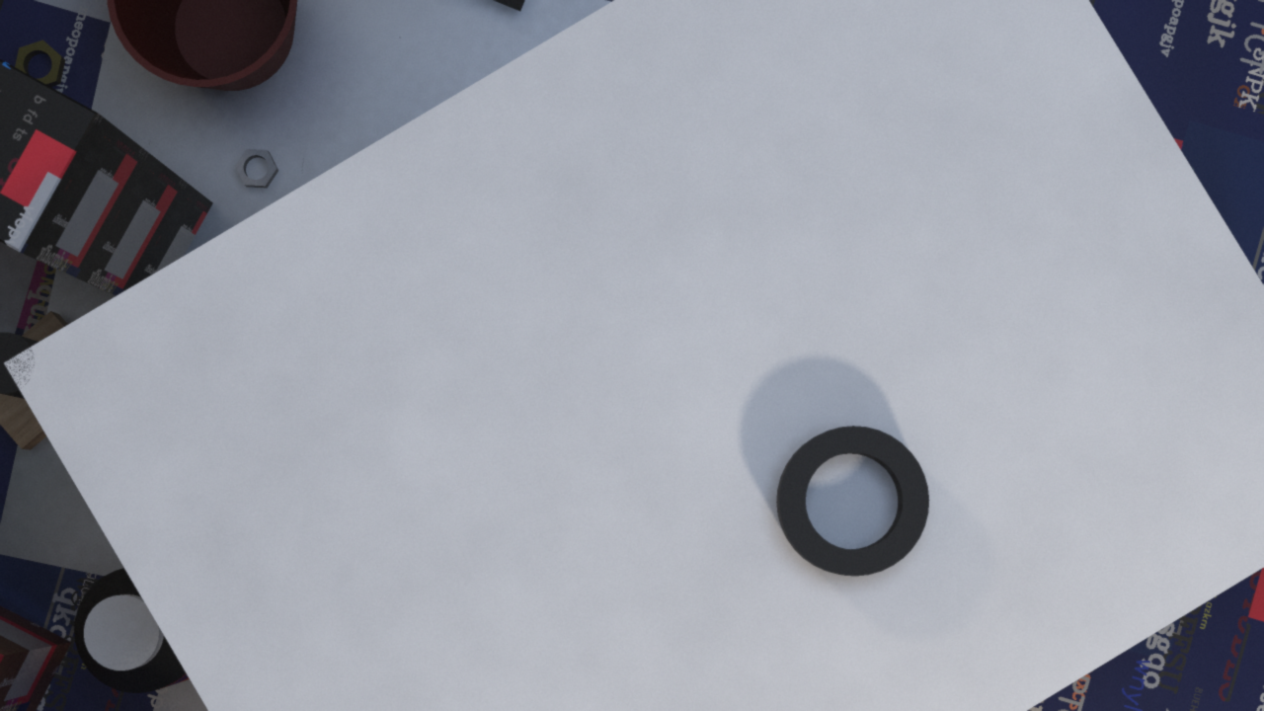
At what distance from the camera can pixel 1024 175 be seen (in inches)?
40.29

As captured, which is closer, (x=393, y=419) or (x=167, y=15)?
(x=393, y=419)

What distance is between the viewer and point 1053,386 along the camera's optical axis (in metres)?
1.02

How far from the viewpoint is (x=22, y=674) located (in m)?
1.25

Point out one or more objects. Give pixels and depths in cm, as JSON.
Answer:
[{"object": "nut", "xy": [245, 161], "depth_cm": 134.1}]

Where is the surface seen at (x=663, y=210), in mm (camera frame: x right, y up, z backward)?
(10, 49, -1023)

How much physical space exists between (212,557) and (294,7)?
0.32m

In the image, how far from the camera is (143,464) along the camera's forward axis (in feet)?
3.34

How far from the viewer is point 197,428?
101.9 cm

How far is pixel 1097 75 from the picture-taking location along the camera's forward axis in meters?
1.02

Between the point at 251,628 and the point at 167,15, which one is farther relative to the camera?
the point at 167,15

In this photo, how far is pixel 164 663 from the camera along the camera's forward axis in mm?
1234

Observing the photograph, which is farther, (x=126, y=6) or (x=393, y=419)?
(x=126, y=6)

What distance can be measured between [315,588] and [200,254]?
119 mm

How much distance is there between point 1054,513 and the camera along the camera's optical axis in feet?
3.34

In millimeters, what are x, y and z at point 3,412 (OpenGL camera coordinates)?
(-274, -25, -1323)

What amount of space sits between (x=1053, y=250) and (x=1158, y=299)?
39 mm

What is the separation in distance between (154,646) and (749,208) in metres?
0.34
